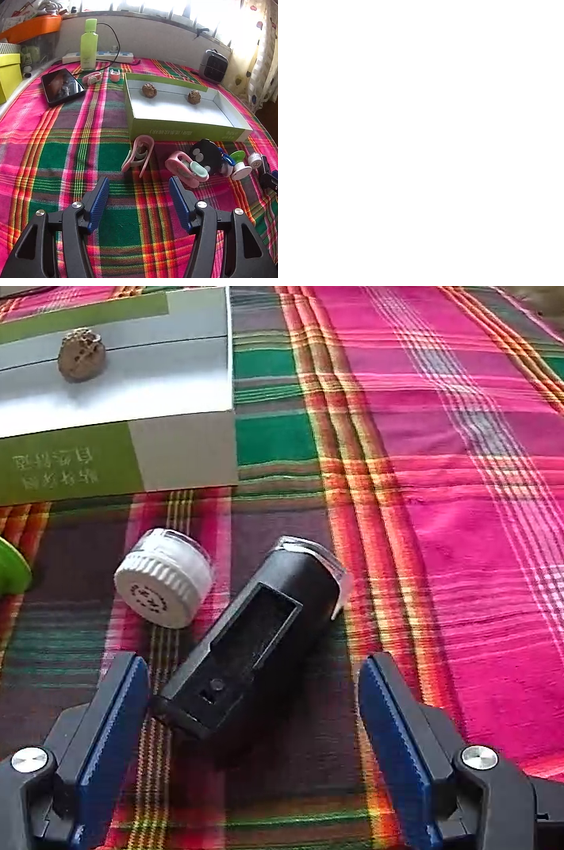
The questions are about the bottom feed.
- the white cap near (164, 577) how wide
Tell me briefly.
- A gripper closing on the white cap near (164, 577) needs an opening of about 26 millimetres.
